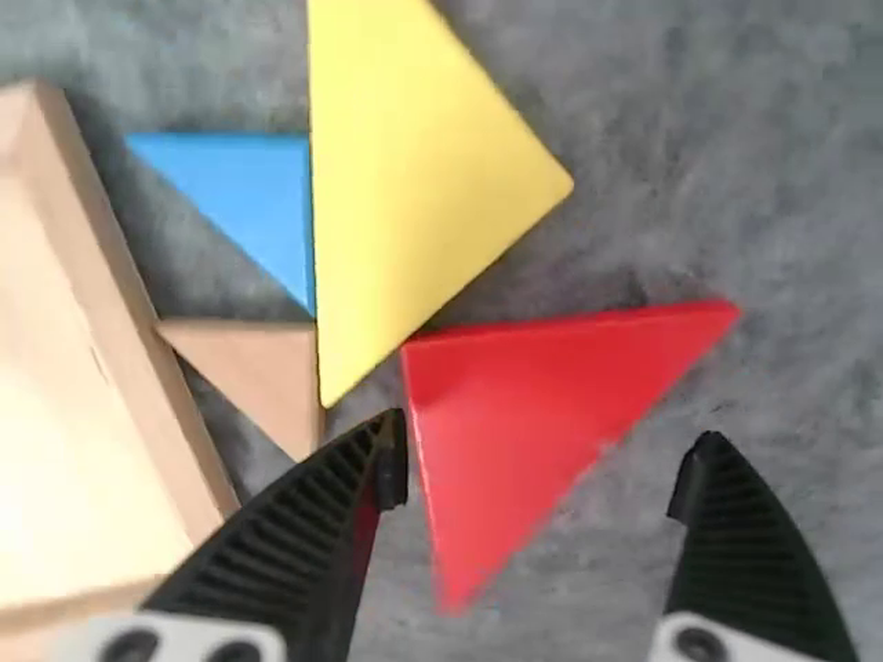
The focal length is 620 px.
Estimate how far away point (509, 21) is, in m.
0.12
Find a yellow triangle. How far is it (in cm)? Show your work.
Pixel: (399, 178)
Opposite edges: (313, 204), (567, 196)
Apparent size = √((567 − 313)² + (204 − 196)²) = 254 px
Real size ≈ 4.8 cm
Distance = focal length × real size / apparent size = 620 × 4.8 / 254 = 11.7 cm
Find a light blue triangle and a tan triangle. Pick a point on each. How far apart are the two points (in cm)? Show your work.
Light blue triangle: pixel (242, 202), depth ≈ 11.9 cm
Tan triangle: pixel (257, 373), depth ≈ 13.0 cm
Offset in the image plane ≈ 3.3 cm
Depth offset = 13.0 − 11.9 = 1.1 cm
Total distance = √(offset in the image plane² + depth offset²) = √(3.3² + 1.1²) = 3.5 cm
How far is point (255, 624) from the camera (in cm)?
7.6
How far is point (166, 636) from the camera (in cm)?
7.1
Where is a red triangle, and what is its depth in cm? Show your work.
Pixel: (538, 414)
Opposite edges: (453, 328), (593, 463)
Apparent size = √((593 − 453)² + (463 − 328)²) = 194 px
Real size ≈ 4.2 cm
Distance = focal length × real size / apparent size = 620 × 4.2 / 194 = 13.4 cm
